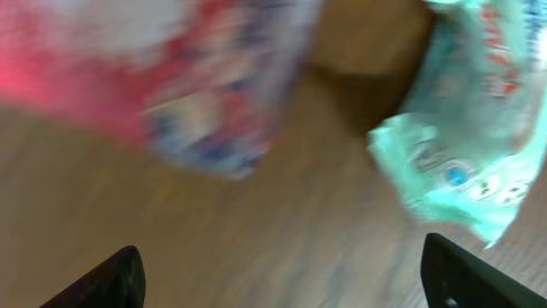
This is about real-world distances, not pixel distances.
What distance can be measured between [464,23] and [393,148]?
0.052m

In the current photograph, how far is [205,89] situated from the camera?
0.115 m

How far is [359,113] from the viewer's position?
16.9 cm

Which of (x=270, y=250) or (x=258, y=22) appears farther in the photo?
(x=270, y=250)

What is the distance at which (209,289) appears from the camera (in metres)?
0.186

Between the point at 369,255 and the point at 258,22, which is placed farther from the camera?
the point at 369,255

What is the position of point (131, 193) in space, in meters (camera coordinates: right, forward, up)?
(-0.071, 0.183, -0.020)

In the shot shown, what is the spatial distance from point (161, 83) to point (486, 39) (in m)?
0.112

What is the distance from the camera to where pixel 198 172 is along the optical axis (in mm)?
179

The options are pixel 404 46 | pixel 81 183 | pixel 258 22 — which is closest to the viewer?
pixel 258 22

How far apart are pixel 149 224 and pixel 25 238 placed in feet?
0.222

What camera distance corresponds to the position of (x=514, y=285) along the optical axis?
0.223ft

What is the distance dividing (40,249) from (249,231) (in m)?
0.110

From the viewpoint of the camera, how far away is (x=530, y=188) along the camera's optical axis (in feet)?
0.548

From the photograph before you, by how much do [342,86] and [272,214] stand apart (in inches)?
2.69

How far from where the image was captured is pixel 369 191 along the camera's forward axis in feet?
0.569

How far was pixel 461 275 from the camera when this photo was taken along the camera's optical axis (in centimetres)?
7.9

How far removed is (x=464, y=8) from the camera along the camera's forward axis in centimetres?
12.8

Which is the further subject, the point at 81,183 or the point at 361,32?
the point at 81,183

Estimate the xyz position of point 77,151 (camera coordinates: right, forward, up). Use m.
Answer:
(-0.098, 0.183, 0.001)

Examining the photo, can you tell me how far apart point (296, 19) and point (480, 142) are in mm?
77

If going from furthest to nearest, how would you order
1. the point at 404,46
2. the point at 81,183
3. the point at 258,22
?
the point at 81,183, the point at 404,46, the point at 258,22

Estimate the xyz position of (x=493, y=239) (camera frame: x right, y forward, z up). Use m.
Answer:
(0.086, 0.144, -0.033)
